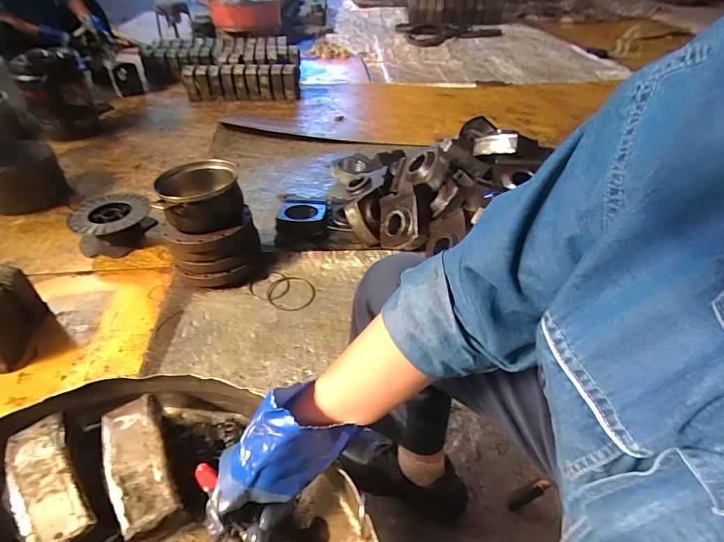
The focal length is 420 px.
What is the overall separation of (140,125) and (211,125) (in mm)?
503

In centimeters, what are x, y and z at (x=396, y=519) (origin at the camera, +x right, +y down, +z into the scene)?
(6.5, 46.7, 78.1)

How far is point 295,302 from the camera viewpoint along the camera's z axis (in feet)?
4.031

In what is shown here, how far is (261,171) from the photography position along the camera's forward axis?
1.885m

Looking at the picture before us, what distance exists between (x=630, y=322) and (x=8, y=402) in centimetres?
131.1

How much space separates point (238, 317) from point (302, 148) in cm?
115.2

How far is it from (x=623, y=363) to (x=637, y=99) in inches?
6.00

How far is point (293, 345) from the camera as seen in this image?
1111 millimetres

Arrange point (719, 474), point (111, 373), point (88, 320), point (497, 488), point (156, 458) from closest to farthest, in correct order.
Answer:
point (719, 474) < point (156, 458) < point (497, 488) < point (111, 373) < point (88, 320)

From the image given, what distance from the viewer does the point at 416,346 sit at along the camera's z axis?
378 millimetres

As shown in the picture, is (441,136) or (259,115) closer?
(441,136)

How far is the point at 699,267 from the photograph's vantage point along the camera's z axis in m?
0.203

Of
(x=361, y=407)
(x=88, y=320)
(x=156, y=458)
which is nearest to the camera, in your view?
(x=361, y=407)

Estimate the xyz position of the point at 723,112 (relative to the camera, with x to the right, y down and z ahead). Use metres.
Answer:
(0.160, -0.070, 0.185)

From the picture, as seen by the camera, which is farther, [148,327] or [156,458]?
[148,327]

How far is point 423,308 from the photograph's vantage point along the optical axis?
371 mm

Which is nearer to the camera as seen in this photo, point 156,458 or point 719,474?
point 719,474

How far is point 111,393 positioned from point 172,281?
0.768m

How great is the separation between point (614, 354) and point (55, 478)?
1.864ft

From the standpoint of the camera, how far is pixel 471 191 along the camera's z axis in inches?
53.52

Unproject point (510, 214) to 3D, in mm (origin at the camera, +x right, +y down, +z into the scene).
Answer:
(107, -41, 301)

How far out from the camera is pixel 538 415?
48.5 centimetres

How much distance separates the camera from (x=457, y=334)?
1.178ft
